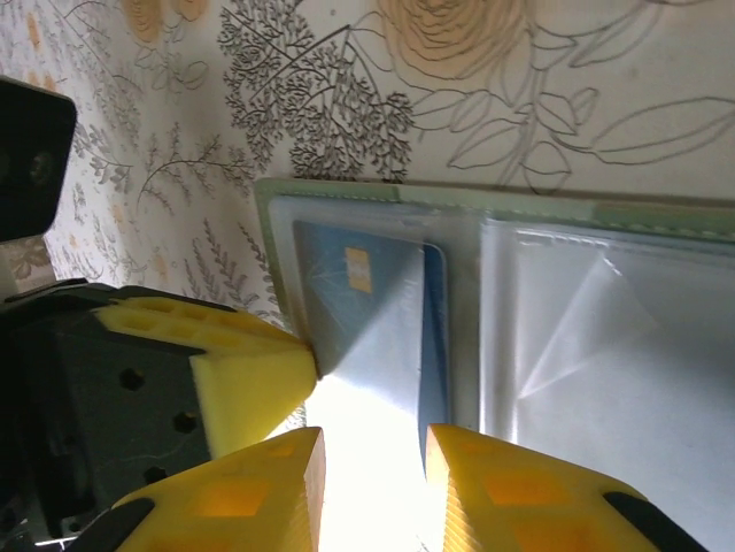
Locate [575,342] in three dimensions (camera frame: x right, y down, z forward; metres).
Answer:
(0.041, 0.013, 0.088)

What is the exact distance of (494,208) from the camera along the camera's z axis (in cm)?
9.3

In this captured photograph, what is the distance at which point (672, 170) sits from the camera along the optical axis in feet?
0.228

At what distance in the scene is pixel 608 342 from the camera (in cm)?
8.3

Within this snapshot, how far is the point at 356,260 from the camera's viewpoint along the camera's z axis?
128 mm

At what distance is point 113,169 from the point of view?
0.835 ft

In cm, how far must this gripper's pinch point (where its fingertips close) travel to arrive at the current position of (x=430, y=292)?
3.9

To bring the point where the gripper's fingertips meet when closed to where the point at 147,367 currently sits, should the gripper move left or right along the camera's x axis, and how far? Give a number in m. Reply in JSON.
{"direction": "left", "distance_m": 0.058}

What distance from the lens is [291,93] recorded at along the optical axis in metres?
0.127

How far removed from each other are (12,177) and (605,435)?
158 millimetres

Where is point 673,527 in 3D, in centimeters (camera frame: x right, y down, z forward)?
(3.8, 3.1, 5.5)

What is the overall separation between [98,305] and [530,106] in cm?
12.9

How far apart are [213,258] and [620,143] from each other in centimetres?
16.5

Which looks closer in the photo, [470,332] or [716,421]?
[716,421]

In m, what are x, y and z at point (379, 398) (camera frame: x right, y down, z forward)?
(0.003, 0.038, 0.139)

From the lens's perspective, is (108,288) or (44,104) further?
(108,288)

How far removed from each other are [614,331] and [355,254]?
0.069 metres

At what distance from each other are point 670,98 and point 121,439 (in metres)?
0.139

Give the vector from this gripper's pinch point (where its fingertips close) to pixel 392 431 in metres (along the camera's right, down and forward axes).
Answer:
(0.005, 0.013, 0.047)

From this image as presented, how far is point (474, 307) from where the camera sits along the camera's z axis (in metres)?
0.103

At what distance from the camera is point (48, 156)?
131mm

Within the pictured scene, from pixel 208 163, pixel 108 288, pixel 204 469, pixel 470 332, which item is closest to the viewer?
pixel 204 469

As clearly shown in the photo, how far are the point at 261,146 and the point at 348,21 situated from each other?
5.4cm

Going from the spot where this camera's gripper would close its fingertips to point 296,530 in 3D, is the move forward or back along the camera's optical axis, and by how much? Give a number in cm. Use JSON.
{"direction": "back", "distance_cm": 2.9}

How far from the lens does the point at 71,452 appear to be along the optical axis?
0.120 meters

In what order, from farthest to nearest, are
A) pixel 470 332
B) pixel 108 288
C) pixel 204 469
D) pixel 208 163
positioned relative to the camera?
pixel 208 163 > pixel 108 288 > pixel 470 332 > pixel 204 469
